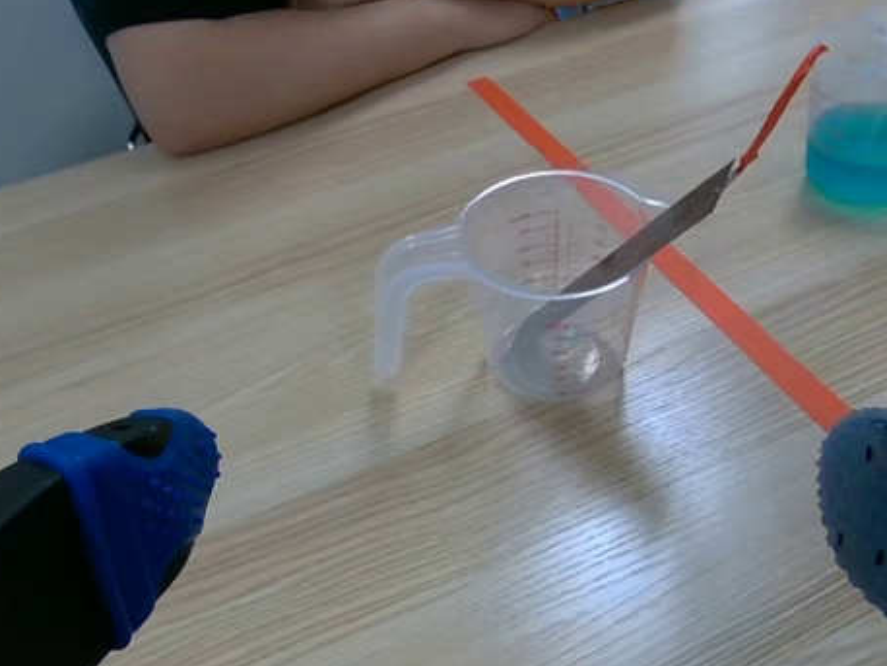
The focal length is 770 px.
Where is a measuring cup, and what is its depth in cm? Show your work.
Pixel: (532, 230)
Opposite edges: (380, 265), (638, 294)
Size in pixels = sqrt((638 - 380)^2 + (294 - 265)^2) = 260 px
Real size ≈ 11.9 cm
Distance = focal length * real size / size in pixels = 770 * 11.9 / 260 = 35.2 cm
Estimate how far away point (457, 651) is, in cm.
31.6
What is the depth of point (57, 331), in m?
0.473
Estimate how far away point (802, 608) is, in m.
0.312
